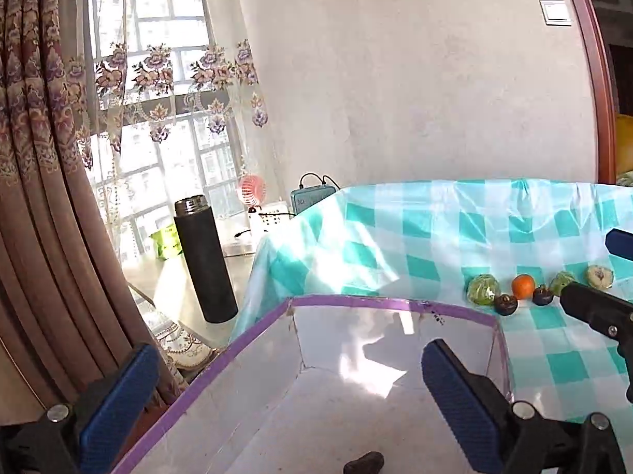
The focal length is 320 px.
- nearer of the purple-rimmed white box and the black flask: the purple-rimmed white box
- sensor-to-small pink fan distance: 0.874 m
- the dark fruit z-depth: 0.242 m
